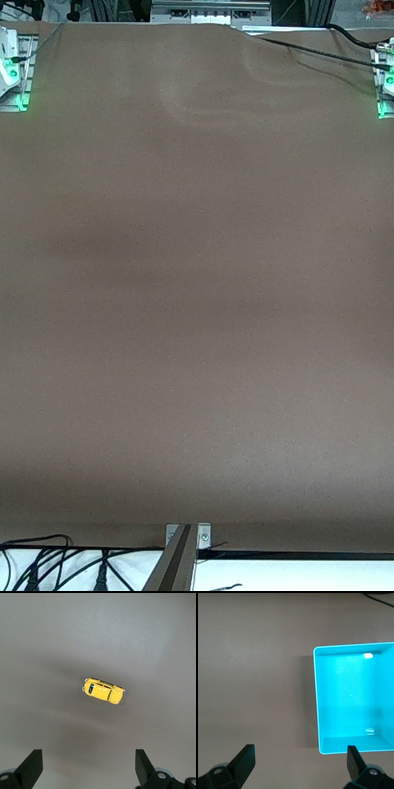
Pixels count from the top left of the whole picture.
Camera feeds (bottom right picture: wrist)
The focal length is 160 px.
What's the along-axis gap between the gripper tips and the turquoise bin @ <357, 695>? About 15.2 in along the axis.
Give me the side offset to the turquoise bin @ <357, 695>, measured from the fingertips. Maybe 6.7 in right.
